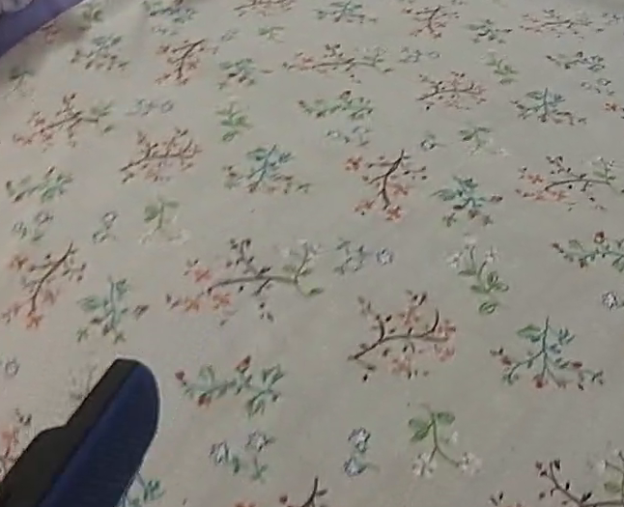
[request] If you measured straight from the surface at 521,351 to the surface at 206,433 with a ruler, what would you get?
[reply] 6.2 inches
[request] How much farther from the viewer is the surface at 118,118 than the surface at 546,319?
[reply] 4.3 inches
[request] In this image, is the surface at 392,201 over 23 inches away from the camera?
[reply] no
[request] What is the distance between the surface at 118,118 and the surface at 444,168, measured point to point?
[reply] 9.0 inches
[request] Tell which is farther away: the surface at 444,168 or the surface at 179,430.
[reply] the surface at 444,168
